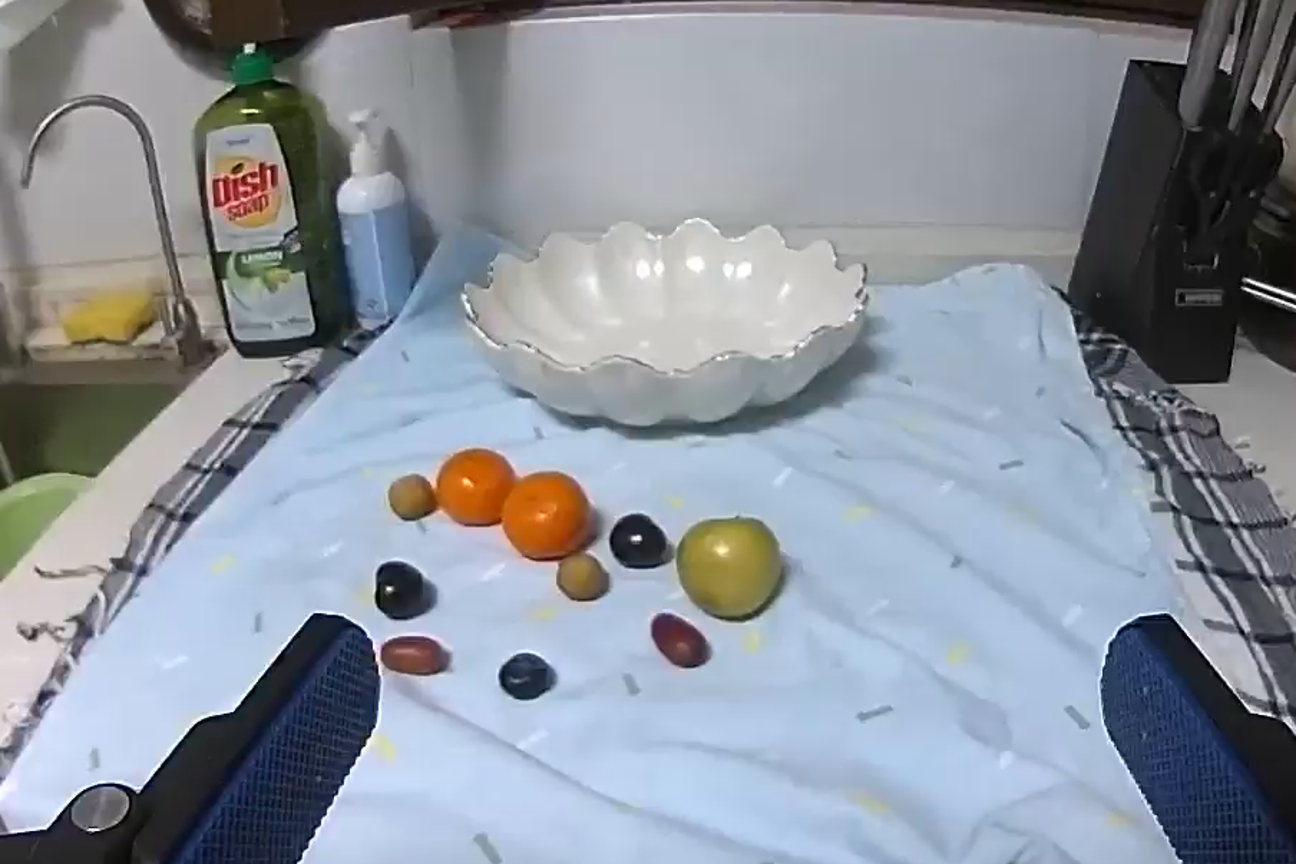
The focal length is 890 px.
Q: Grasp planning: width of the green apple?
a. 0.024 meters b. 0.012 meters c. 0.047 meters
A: c
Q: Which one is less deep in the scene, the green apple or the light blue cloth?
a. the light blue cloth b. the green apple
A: a
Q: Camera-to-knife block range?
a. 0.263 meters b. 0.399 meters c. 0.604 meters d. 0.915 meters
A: c
